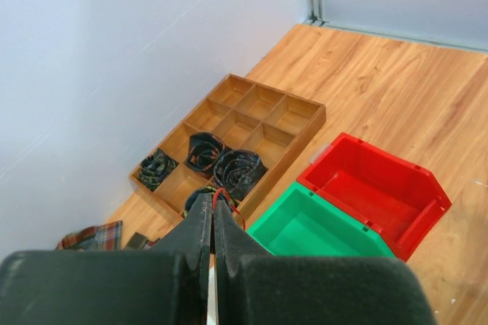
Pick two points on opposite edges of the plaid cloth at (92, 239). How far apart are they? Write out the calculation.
Physical size ≈ 12.5 cm
Opposite edges: (56, 248), (120, 234)
Size in pixels = √((120 − 56)² + (248 − 234)²) = 66 px
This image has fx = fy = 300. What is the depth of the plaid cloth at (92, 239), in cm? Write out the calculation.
Distance from the camera = focal length × physical size ÷ size in pixels = 300 × 12.5 ÷ 66 = 56.8 cm
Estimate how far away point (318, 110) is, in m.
0.572
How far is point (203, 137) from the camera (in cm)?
59.8
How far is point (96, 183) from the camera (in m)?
0.600
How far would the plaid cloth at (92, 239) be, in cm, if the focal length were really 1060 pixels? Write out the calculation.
Distance from the camera = focal length × physical size ÷ size in pixels = 1060 × 12.5 ÷ 66 = 200.8 cm
